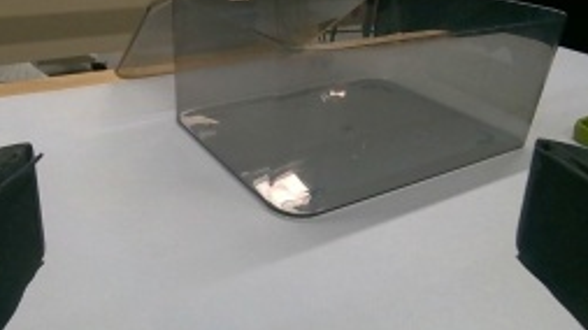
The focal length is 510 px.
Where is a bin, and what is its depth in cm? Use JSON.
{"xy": [361, 84], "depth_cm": 25.8}
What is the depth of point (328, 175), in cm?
27.4
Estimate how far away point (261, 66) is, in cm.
26.1
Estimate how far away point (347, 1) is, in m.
0.445
